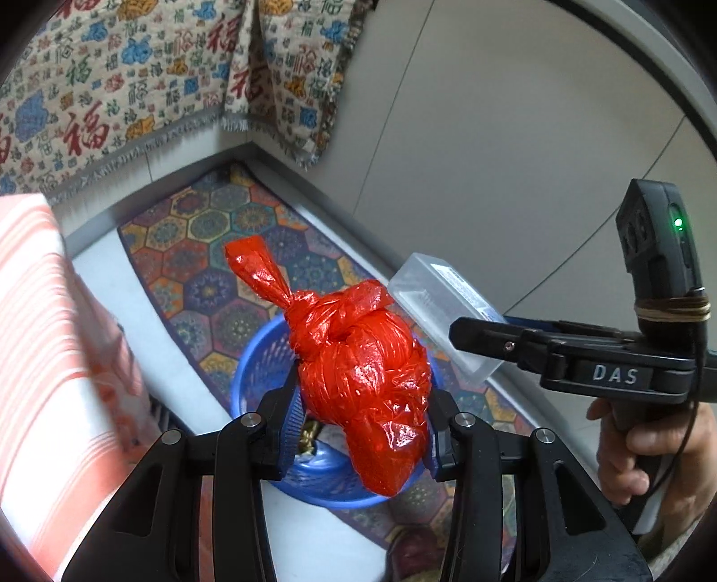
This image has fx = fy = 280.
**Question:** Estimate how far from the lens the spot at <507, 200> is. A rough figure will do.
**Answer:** Around 39 cm.

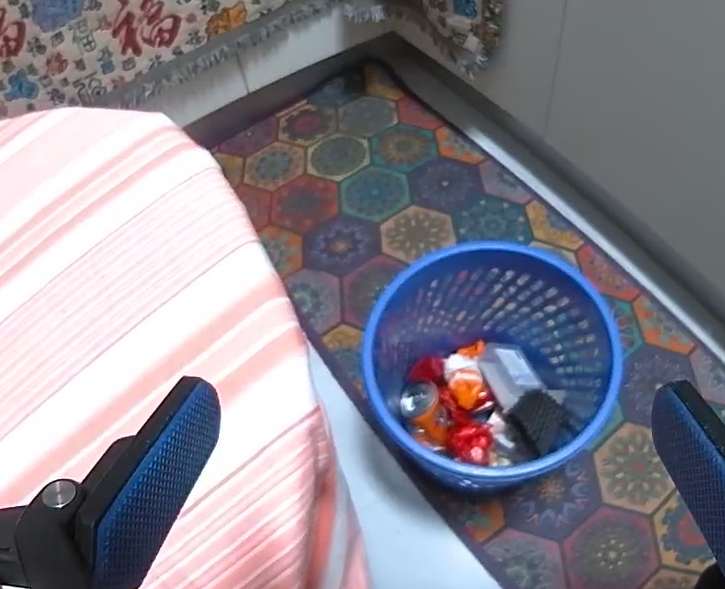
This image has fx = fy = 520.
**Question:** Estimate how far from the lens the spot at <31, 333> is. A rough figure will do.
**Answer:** Around 27 cm.

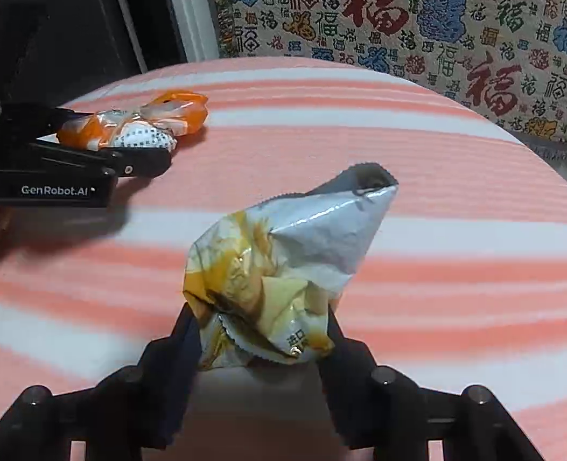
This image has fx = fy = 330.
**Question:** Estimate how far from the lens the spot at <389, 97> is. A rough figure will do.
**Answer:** Around 25 cm.

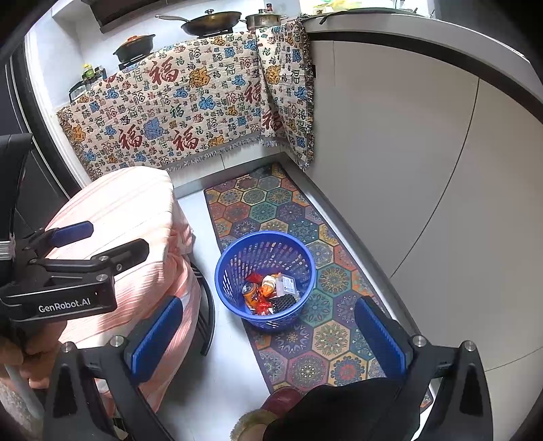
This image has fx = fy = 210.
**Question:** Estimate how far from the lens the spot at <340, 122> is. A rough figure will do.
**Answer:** Around 57 cm.

